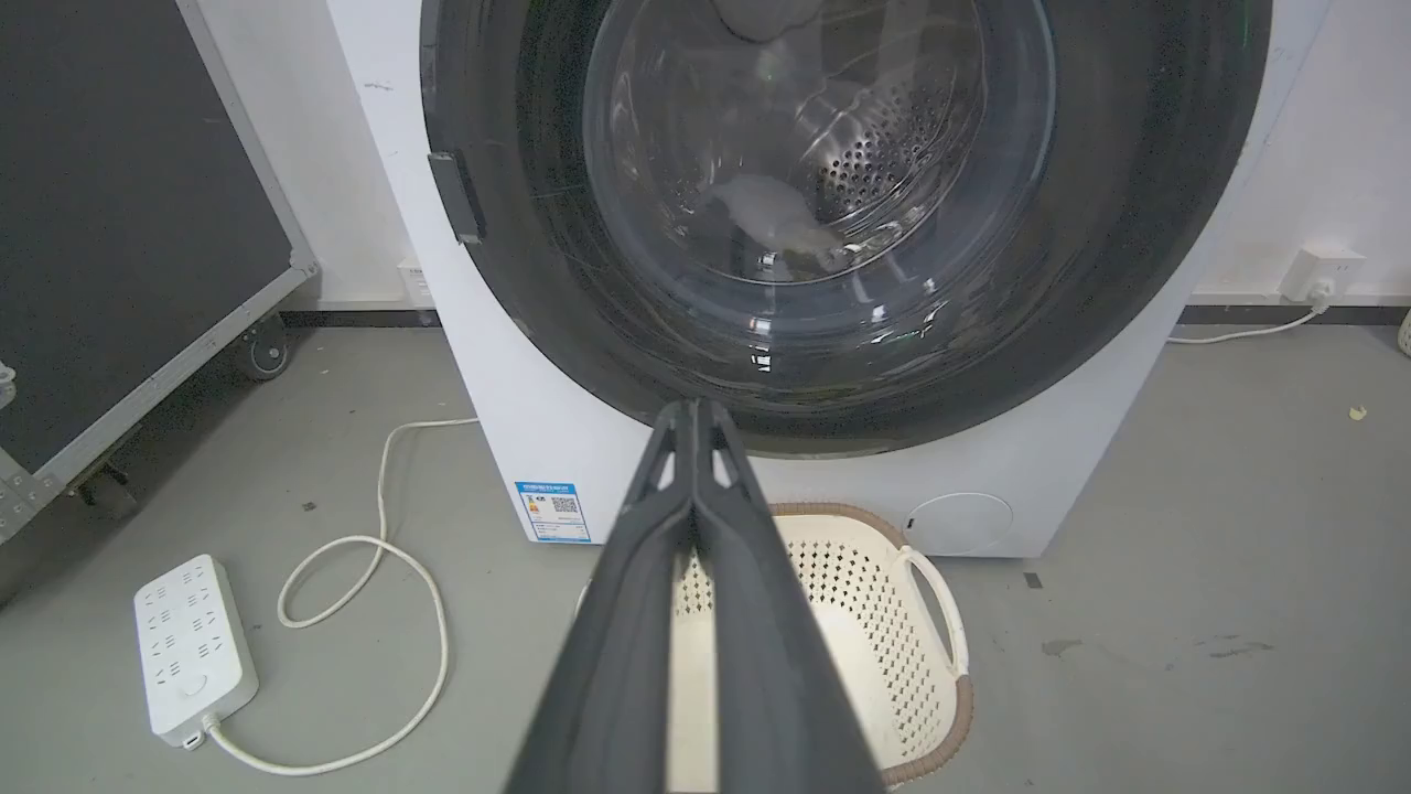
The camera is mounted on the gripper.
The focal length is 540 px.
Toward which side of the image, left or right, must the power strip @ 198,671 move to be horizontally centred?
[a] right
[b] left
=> [a]
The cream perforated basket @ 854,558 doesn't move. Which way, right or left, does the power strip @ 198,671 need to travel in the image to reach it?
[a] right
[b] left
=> [a]
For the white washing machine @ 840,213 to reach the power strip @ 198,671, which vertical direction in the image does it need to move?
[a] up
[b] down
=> [b]
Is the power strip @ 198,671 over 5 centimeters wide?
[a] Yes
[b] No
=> [a]
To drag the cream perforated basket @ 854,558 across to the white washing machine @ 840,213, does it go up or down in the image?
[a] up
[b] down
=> [a]
